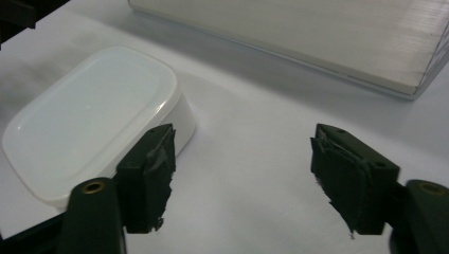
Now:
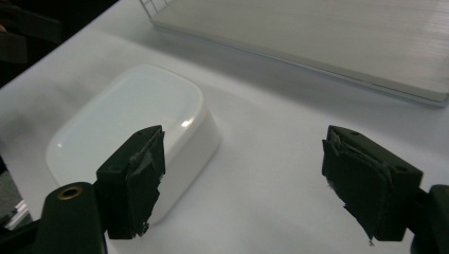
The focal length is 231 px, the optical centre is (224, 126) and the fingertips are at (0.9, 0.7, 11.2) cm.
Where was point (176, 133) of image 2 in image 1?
[146, 118]
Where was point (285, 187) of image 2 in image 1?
[264, 179]
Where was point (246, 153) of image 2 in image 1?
[223, 143]
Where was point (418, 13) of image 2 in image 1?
[394, 9]
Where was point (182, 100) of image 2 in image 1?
[155, 83]
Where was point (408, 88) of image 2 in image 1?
[381, 80]
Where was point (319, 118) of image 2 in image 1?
[296, 108]
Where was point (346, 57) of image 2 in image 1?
[325, 49]
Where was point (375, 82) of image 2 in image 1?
[351, 74]
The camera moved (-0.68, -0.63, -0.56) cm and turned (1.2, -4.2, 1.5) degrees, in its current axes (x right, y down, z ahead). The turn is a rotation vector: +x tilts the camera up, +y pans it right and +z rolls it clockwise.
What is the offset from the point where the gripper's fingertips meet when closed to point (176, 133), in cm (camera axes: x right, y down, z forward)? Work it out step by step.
Match in image 1: (146, 118)
Lens distortion: small
With the camera's turn undone = (146, 118) rotated by (-1.2, 4.2, -1.5) degrees = (164, 125)
Parallax in x = 164 - 176 = -12 px
Pixels from centre = 164 - 224 = -60 px
Depth = (focal length · move right - pixels from centre · move ahead) / parallax = (231 · (-0.68) - (-60) · (-0.56)) / (-12) = (-157.08 - 33.6) / (-12) = -190.68 / (-12) = 15.9 cm
Right of the camera = (x - centre x) · depth / focal length = (176 - 224) · 15.9 / 231 = -3.3 cm
Down from the camera = (y - centre y) · depth / focal length = (133 - 126) · 15.9 / 231 = 0.5 cm
From the fingertips = (right, down, depth) - fingertips = (-3.3, 0.5, 15.9) - (0.9, 0.7, 11.2) = (-4.2, -0.2, 4.7) cm
Would the fingertips close on that exact spot? no
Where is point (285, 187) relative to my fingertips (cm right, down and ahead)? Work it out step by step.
Match in image 1: (264, 179)
Lens distortion: small
With the camera's turn undone = (264, 179) rotated by (-1.2, 4.2, -1.5) degrees = (283, 184)
Parallax in y = 184 - 187 = -3 px, too small to triangulate
Depth ≈ 18.8 cm
Right of the camera = (x - centre x) · depth / focal length = (285 - 224) · 18.8 / 231 = 5.0 cm
Down from the camera = (y - centre y) · depth / focal length = (187 - 126) · 18.8 / 231 = 5.0 cm
From the fingertips = (right, down, depth) - fingertips = (5.0, 5.0, 18.8) - (0.9, 0.7, 11.2) = (4.1, 4.3, 7.6) cm
Would the fingertips close on that exact spot? no
